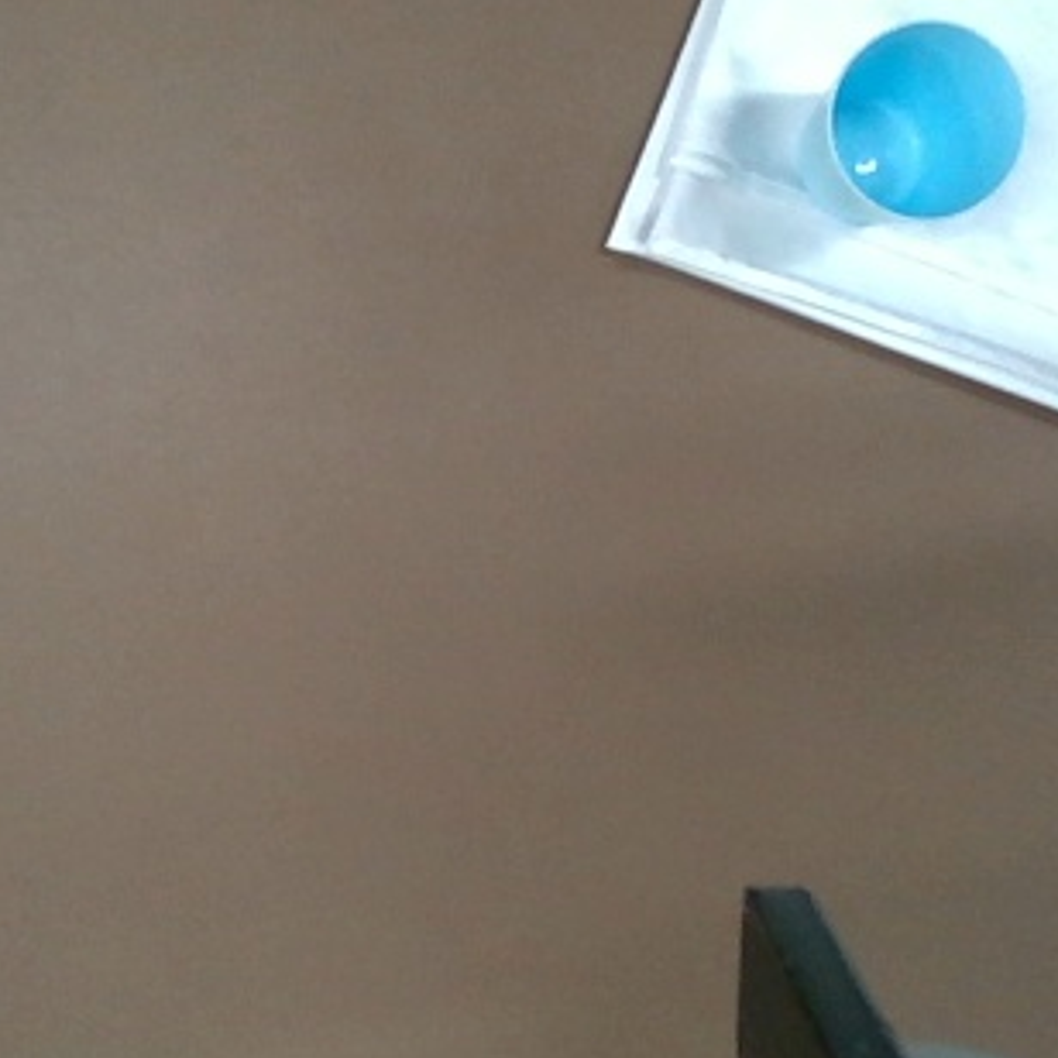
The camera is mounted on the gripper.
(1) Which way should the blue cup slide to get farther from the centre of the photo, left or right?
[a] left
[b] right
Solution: b
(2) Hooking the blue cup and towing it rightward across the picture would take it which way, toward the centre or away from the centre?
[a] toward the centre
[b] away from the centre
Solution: b
